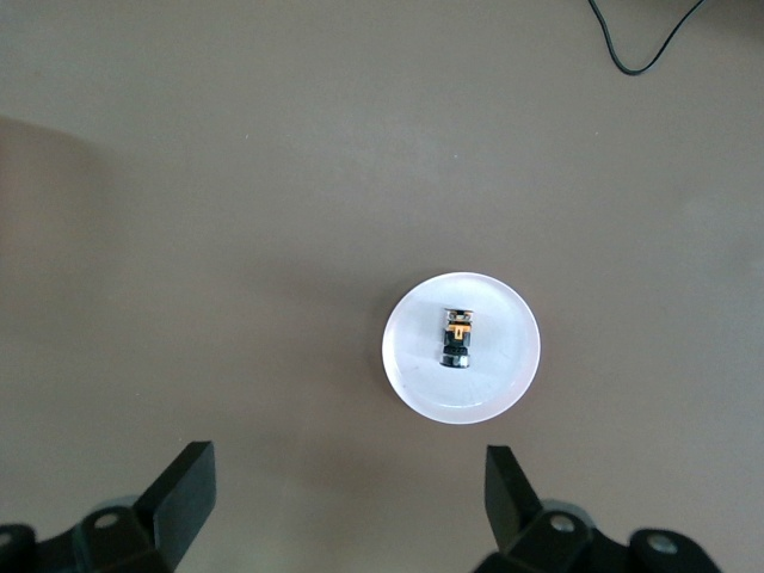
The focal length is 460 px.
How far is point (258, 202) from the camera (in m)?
0.54
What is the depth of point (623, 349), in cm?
55.3
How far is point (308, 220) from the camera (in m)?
0.54
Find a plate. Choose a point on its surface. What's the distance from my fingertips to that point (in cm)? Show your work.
Where the fingertips would meet: at (354, 456), depth ~ 16.4 cm
Plate: at (470, 394), depth ~ 56.3 cm
Forward = object depth - fingertip depth = 56.3 - 16.4 = 39.9 cm
Right of the fingertips ~ 11.6 cm
Down from the fingertips ~ 7.0 cm
Total distance = sqrt(forward**2 + right**2 + down**2) = sqrt(39.9**2 + 11.6**2 + 7.0**2) = 42.1 cm
